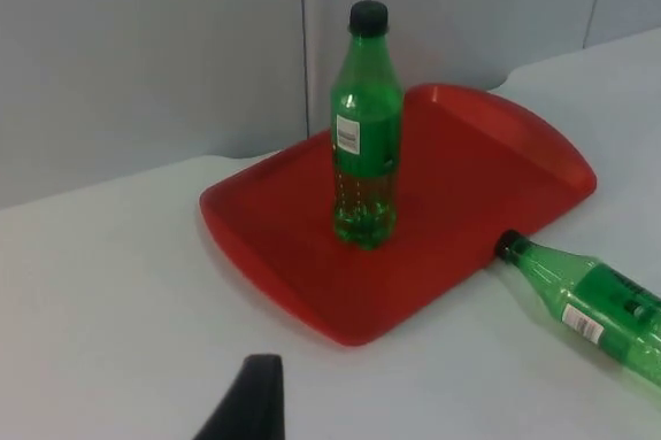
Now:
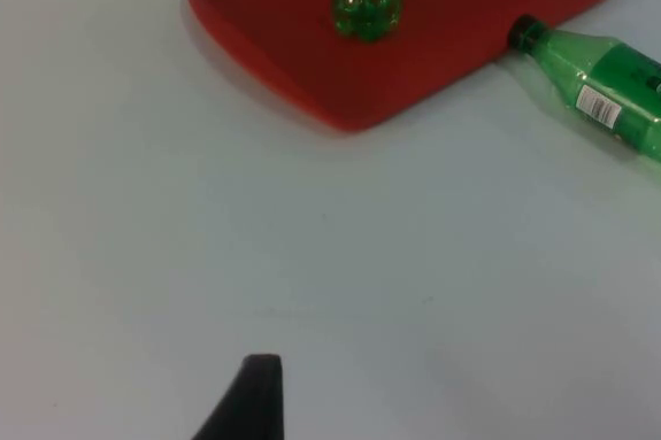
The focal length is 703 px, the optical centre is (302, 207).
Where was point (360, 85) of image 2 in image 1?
[361, 296]
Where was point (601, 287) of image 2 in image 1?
out of view
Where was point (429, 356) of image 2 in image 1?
out of view
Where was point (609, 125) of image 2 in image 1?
[594, 341]
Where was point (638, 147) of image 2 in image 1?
[621, 361]
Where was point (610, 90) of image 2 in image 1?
[592, 308]
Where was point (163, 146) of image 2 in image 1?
[180, 365]
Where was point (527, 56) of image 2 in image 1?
[513, 267]
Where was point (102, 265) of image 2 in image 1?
out of view
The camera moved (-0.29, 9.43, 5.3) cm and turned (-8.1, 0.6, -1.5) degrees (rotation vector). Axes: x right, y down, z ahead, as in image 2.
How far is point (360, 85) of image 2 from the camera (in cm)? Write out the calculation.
Match in image 1: (361, 296)
Lens distortion: small
Without the rotation = (361, 296) rotated by (8.1, -0.6, 1.5) degrees = (352, 198)
Parallax in y = 198 - 85 = 113 px
Pixels from centre = 198 - 207 = -9 px
Depth = (focal length * move down - pixels from centre * move ahead) / parallax = (703 * 9.43 - (-9) * 5.3) / 113 = (6629.29 - (-47.7)) / 113 = 6676.99 / 113 = 59.1 cm
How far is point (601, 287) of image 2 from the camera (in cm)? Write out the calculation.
Match in image 1: out of view, so can't triangulate
Depth ≈ 47.0 cm
